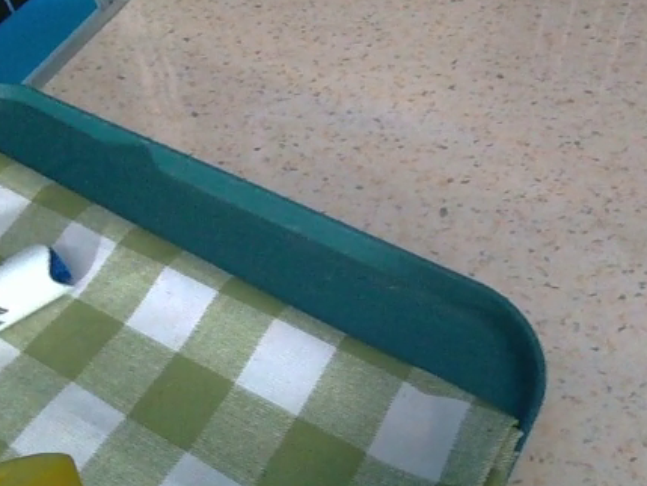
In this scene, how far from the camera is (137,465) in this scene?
0.561 ft

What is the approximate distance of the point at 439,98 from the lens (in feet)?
0.965

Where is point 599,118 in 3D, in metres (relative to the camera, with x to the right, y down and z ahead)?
(0.132, -0.060, 0.275)

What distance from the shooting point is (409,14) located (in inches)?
13.87

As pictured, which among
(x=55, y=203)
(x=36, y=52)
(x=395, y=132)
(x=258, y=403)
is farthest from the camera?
(x=36, y=52)

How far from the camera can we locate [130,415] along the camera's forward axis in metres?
0.182

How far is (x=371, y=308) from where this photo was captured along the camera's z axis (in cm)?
20.6

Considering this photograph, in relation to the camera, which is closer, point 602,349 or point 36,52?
point 602,349

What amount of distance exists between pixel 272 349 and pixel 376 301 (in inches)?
1.64

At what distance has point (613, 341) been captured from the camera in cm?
19.4

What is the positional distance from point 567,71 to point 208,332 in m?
0.230

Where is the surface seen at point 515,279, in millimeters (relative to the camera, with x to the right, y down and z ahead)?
(72, 14, 215)

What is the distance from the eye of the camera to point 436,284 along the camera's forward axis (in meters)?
0.204

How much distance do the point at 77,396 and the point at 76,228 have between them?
0.235 feet

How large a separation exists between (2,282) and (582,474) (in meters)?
0.194

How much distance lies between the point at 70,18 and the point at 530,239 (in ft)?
1.135

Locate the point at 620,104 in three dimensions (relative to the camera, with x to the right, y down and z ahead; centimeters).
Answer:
(14.6, -6.8, 28.1)

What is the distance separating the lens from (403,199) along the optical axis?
0.248m

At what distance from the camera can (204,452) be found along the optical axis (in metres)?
0.172

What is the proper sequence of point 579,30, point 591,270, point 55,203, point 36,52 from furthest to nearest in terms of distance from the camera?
point 36,52 > point 579,30 > point 55,203 > point 591,270

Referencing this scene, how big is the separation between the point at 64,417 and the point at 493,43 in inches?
10.97

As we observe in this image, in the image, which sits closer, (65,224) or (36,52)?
(65,224)

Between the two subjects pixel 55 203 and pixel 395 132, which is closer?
pixel 55 203
